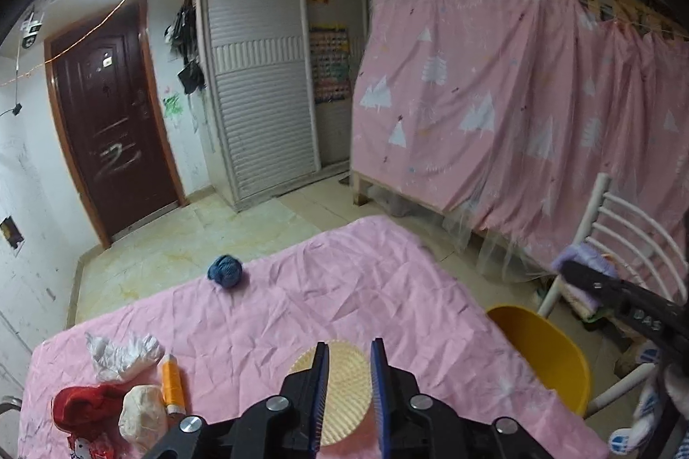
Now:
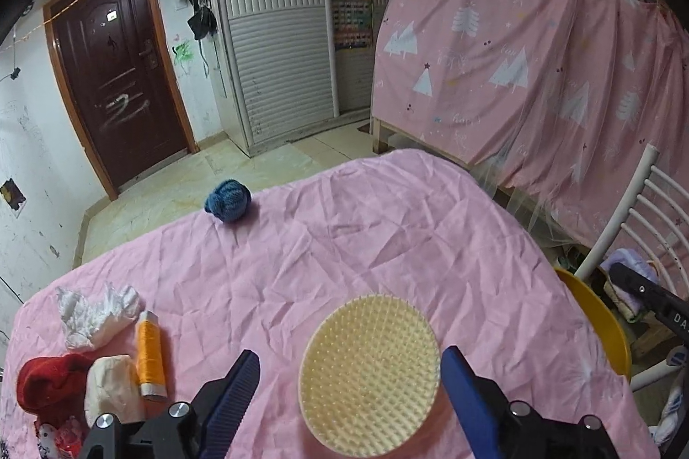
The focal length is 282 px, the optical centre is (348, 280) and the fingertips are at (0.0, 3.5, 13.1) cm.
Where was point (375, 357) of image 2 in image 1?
[332, 381]
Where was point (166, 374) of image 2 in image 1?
[185, 399]
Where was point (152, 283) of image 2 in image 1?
[169, 334]
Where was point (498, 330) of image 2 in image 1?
[425, 361]
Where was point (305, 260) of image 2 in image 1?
[284, 317]
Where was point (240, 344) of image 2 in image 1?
[239, 377]
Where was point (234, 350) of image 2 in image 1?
[235, 381]
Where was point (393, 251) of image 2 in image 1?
[349, 308]
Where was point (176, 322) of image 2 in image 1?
[191, 362]
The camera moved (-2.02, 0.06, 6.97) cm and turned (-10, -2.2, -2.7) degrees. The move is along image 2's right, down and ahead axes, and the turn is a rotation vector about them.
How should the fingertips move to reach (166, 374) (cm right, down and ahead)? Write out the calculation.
Match in image 1: (185, 399)
Lens distortion: too large to triangulate
Depth ≈ 14.0 cm
Right of the camera ≈ -11.2 cm
Down from the camera ≈ 5.8 cm
Offset = (right, down, depth) − fingertips = (-11.2, 5.8, 14.0) − (0.0, 3.5, 13.1) = (-11.2, 2.3, 0.9) cm
Would closing now pinch that exact spot? no
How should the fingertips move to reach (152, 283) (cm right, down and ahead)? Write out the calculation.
Match in image 1: (169, 334)
Lens distortion: noticeable, but triangulation still works here
Without the rotation = (169, 334) rotated by (10, 2.2, 2.7) degrees = (185, 276)
Shift in x = 185 − 152 = 33 px
Pixels from centre = 185 − 348 = -163 px
Depth = (focal length × move right − pixels from centre × move ahead) / shift = (282 × (-2.02) − (-163) × 6.97) / 33 = (-569.64 − (-1136.11)) / 33 = 566.47 / 33 = 17.2 cm
Right of the camera ≈ -14.5 cm
Down from the camera ≈ 0.2 cm
Offset = (right, down, depth) − fingertips = (-14.5, 0.2, 17.2) − (0.0, 3.5, 13.1) = (-14.5, -3.3, 4.1) cm
Would closing now pinch that exact spot? no
